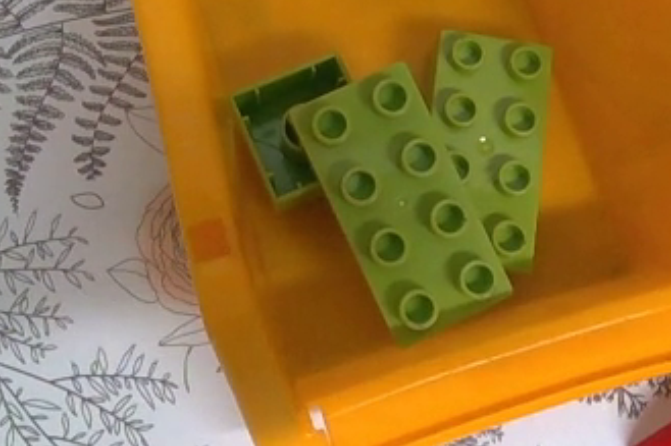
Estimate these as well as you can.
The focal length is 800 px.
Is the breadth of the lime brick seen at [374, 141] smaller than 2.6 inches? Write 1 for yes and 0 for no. 1
